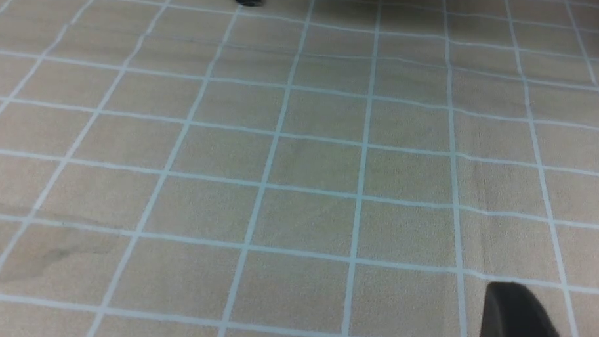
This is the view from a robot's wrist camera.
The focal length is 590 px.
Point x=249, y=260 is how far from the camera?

~273 millimetres

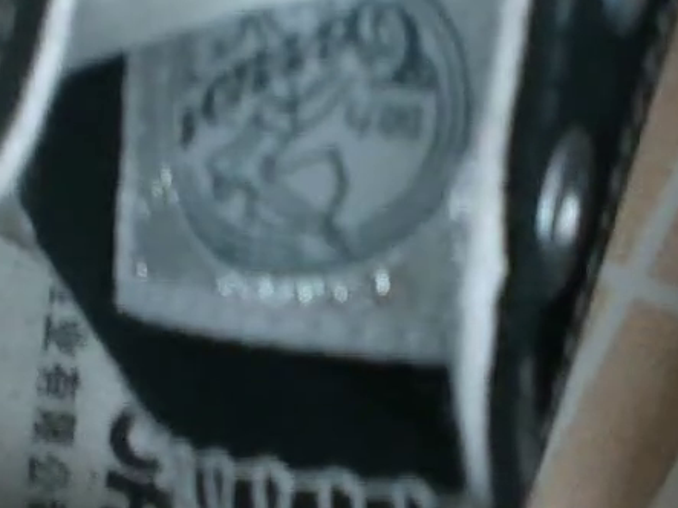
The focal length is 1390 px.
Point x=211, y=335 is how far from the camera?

~91 millimetres

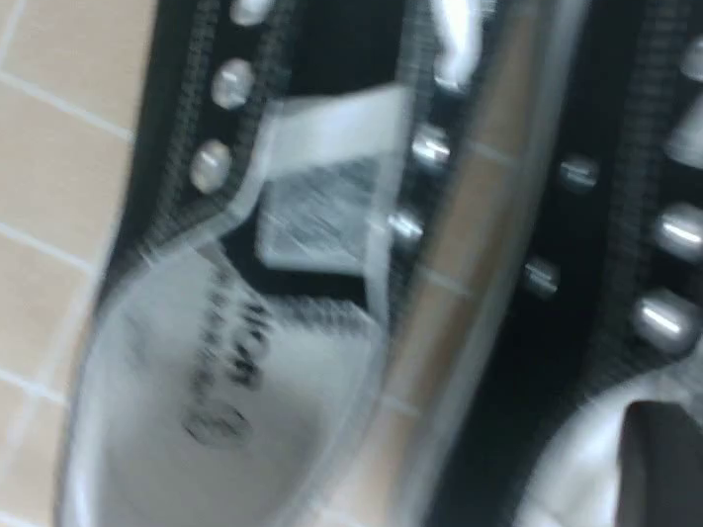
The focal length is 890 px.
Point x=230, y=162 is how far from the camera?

~181 millimetres

